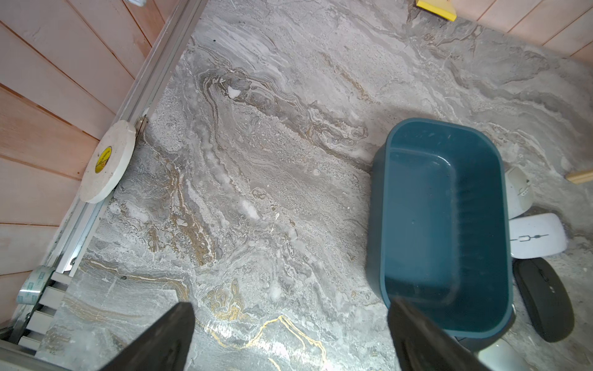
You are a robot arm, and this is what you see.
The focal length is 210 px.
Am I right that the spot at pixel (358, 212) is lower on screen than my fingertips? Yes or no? No.
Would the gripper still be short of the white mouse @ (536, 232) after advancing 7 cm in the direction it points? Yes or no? Yes.
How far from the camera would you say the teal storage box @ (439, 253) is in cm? 30.7
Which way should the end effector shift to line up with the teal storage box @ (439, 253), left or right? right
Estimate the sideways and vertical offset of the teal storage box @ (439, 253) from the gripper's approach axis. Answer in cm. right: 22.0 and down: 12.9
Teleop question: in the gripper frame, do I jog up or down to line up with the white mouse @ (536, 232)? down
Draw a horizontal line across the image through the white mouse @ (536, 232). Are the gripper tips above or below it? Below.
